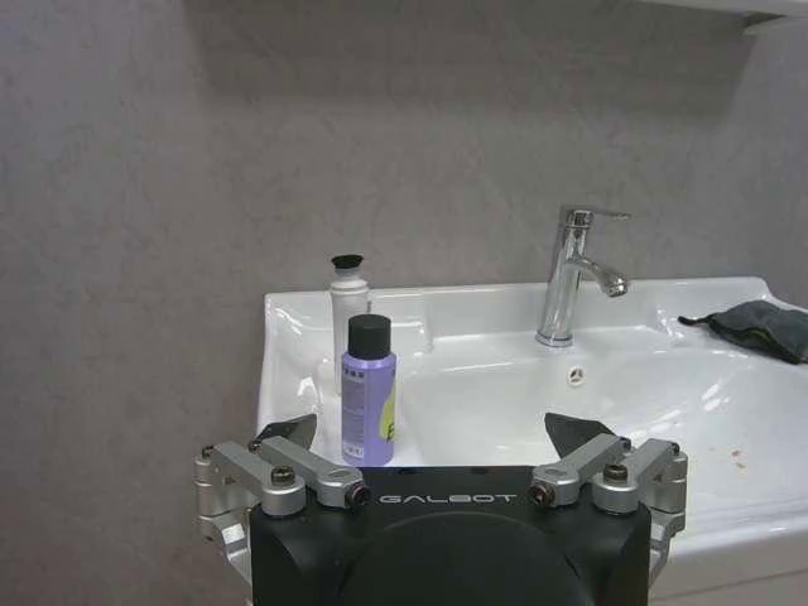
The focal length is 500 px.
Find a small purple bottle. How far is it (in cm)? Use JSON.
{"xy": [369, 360], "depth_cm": 38.5}
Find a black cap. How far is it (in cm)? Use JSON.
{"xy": [369, 328], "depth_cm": 37.9}
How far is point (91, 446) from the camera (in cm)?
66.3
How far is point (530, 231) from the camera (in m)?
0.724
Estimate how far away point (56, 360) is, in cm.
62.0
